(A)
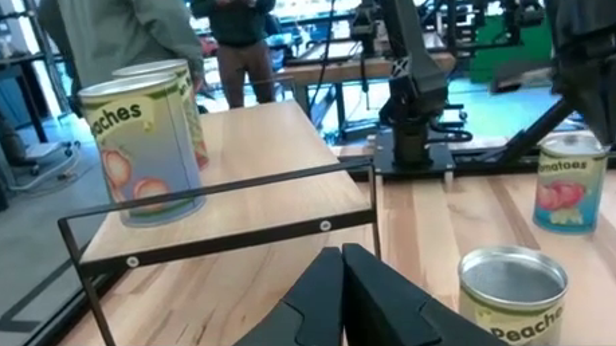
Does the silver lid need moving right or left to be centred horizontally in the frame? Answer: left
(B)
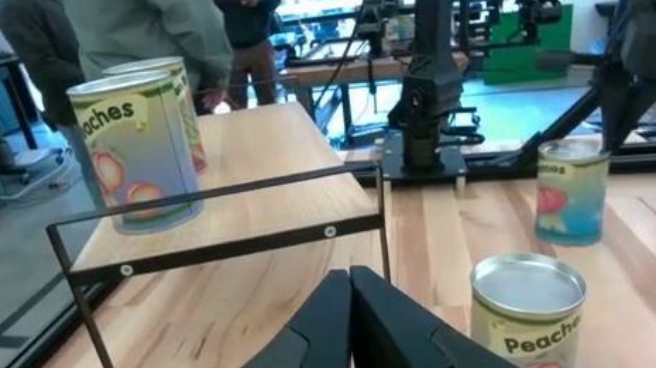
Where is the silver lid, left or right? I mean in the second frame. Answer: right
